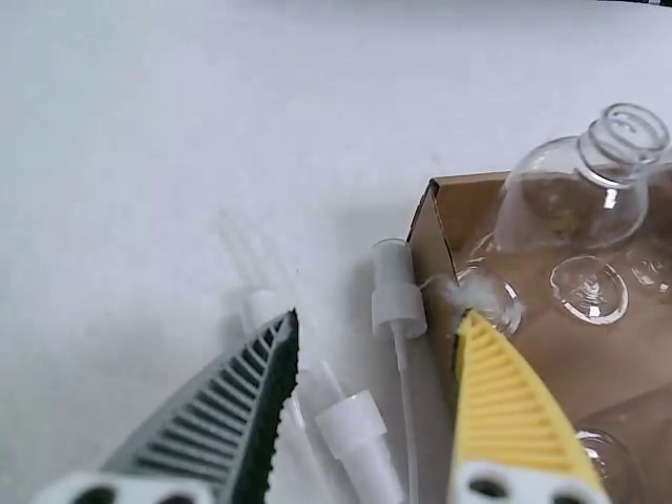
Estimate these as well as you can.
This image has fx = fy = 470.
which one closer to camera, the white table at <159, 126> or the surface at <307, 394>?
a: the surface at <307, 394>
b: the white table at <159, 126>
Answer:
a
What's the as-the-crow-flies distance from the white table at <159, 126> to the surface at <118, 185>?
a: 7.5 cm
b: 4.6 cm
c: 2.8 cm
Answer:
b
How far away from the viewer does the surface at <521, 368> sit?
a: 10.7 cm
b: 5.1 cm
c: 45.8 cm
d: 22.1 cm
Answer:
a
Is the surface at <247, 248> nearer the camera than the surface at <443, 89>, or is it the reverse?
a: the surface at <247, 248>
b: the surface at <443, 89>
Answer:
a
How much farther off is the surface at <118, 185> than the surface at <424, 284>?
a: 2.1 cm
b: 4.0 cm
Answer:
b
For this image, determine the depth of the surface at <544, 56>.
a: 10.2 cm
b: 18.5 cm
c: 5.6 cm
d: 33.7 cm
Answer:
d
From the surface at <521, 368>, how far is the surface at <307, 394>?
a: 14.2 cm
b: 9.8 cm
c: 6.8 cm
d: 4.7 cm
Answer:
b
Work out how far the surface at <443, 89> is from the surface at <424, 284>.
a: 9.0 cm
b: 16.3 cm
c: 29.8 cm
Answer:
b
